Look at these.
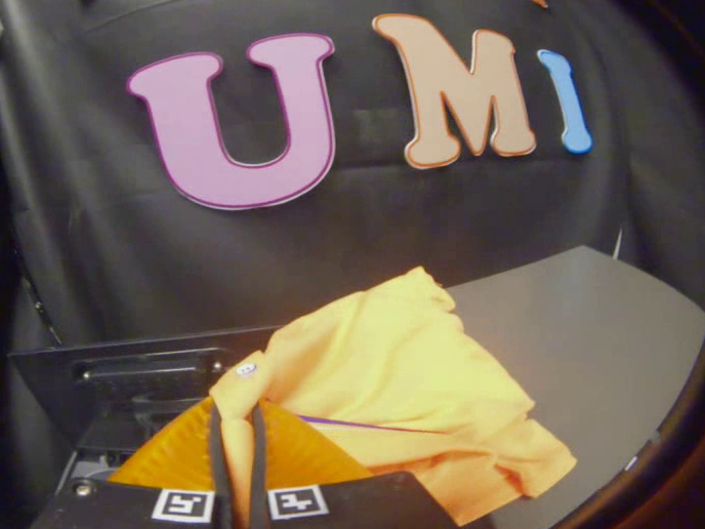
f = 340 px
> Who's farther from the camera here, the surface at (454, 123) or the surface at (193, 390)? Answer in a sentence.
I'd go with the surface at (454, 123).
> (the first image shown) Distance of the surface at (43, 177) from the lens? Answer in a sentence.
It's roughly 32.0 cm from the lens.
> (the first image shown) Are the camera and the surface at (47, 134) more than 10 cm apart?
Yep.
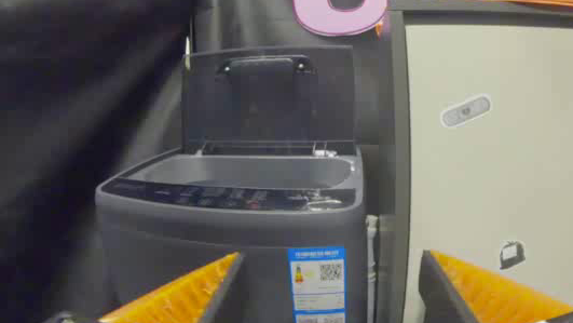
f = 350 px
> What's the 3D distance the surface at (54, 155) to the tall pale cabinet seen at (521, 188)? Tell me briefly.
Best guess: 75.4 cm.
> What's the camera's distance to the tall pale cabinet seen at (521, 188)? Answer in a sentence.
That's 32.7 cm.
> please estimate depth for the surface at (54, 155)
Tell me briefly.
Around 58.3 cm.
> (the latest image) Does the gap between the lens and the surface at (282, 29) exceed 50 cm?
Yep.
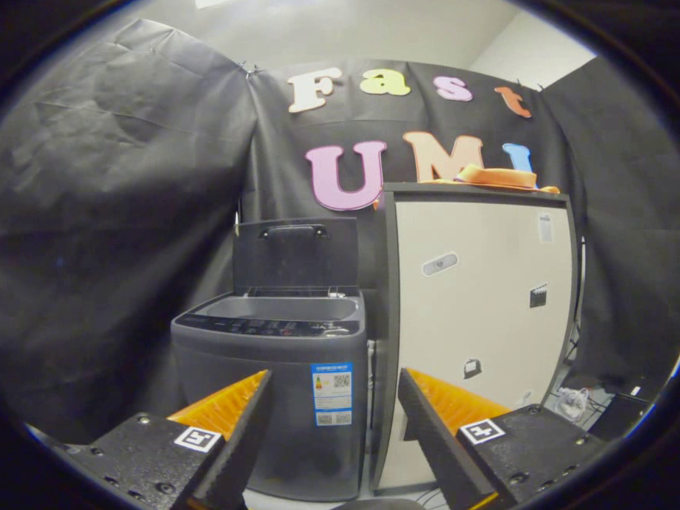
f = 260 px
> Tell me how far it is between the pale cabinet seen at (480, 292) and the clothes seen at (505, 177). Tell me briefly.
Approximately 21.1 cm.
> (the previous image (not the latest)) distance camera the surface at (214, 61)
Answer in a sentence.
That's 66.4 cm.
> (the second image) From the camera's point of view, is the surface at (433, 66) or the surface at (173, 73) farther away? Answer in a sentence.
The surface at (173, 73) is the farther one.
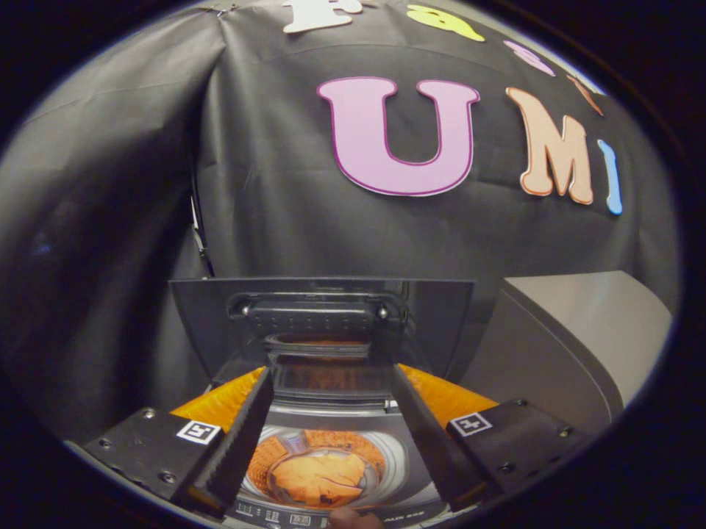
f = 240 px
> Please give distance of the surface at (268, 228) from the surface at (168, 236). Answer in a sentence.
My estimate is 20.0 cm.
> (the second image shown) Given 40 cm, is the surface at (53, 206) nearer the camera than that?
Nope.
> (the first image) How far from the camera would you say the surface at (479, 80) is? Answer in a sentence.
It's roughly 47.5 cm from the lens.
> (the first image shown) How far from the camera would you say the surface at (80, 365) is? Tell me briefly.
24.4 cm from the camera.
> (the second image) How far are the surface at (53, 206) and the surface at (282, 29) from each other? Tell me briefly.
Close to 74.6 cm.
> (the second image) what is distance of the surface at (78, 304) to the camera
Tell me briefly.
62.2 cm.
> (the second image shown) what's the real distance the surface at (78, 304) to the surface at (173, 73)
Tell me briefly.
Approximately 67.1 cm.
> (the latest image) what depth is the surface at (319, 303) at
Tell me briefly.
23.7 cm.
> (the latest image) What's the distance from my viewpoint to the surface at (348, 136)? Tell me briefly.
Somewhere near 39.7 cm.
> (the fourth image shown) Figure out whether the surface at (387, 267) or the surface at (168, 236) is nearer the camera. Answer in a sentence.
The surface at (168, 236) is closer to the camera.
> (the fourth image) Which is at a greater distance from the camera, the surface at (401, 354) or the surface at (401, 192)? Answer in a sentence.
The surface at (401, 192) is further.
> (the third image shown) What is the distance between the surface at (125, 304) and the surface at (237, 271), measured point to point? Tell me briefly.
About 33.7 cm apart.
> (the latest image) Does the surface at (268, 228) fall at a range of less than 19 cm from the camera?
Nope.
